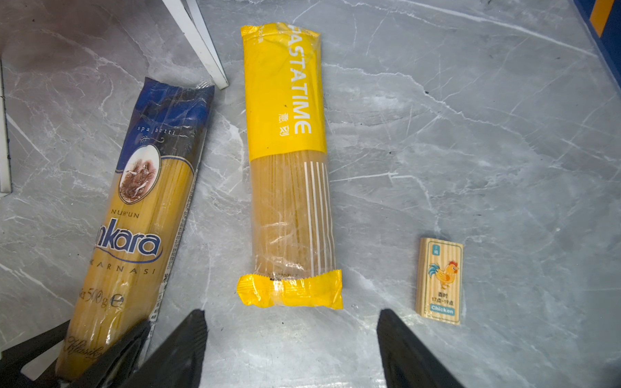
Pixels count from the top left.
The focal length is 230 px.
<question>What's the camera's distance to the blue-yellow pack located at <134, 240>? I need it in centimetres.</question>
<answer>about 19.7 centimetres</answer>
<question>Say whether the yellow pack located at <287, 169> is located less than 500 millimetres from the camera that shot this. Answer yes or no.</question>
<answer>yes</answer>
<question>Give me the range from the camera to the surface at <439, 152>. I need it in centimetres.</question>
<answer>about 23.4 centimetres</answer>
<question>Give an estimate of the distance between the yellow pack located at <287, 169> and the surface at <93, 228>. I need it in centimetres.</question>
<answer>about 22.6 centimetres</answer>
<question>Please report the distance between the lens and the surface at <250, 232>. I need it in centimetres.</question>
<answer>about 22.9 centimetres</answer>
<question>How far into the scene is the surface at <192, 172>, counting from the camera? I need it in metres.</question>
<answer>about 0.228 metres</answer>
